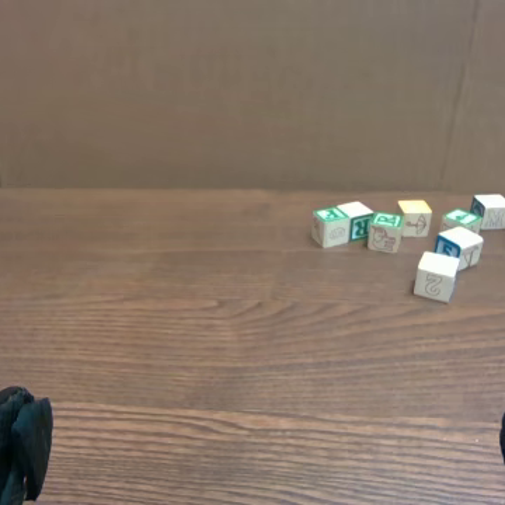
To bring the white cube at pixel (x=436, y=267) within the gripper's grasp, should the gripper travel toward the camera image's left side?
(A) yes
(B) no
(B) no
Suppose a fan blew on the green-faced cube at pixel (x=385, y=239) from the side that faces the centre of the picture. Which way would it get pushed, left or right?
(A) left
(B) right
(B) right
Would the centre of the photo get closer to the white cube at pixel (x=436, y=267) if the white cube at pixel (x=436, y=267) were nudged slightly leftward?
(A) yes
(B) no
(A) yes
